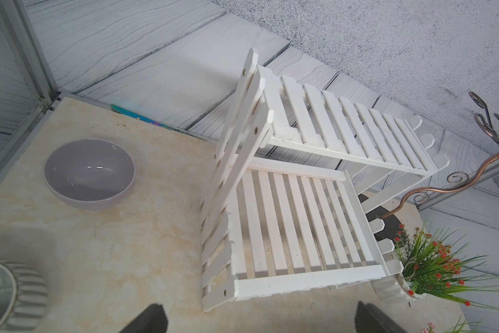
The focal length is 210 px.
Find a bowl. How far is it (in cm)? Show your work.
Position in the image: (88, 170)
Endpoints: (86, 209), (91, 138)
Size in the image = √((91 − 86)² + (209 − 138)²) = 71 px
True size ≈ 11.6 cm
Depth = focal length × true size / size in the image = 210 × 11.6 / 71 = 34.3 cm
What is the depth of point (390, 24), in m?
0.360
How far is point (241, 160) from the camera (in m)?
0.223
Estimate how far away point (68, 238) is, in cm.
31.4
